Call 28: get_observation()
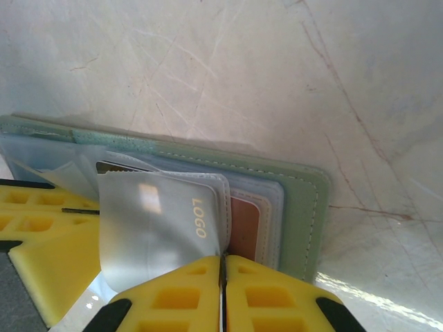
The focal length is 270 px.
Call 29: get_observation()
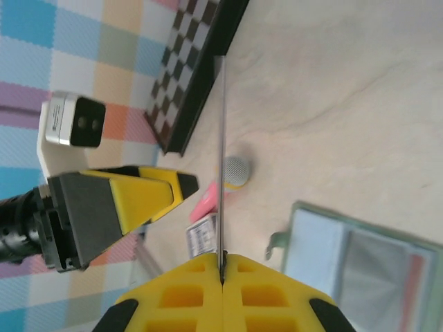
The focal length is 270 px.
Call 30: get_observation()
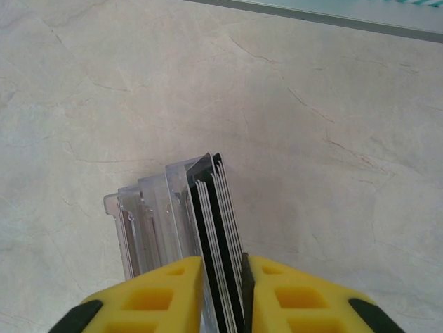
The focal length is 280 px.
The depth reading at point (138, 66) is 0.241 meters.
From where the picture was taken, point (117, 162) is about 0.236 meters away.
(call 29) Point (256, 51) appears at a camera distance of 0.418 meters.
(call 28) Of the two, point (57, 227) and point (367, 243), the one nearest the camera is point (367, 243).
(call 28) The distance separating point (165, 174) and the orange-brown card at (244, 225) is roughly 0.031 meters.
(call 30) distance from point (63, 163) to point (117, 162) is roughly 0.052 meters
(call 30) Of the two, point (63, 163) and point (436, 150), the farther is point (63, 163).
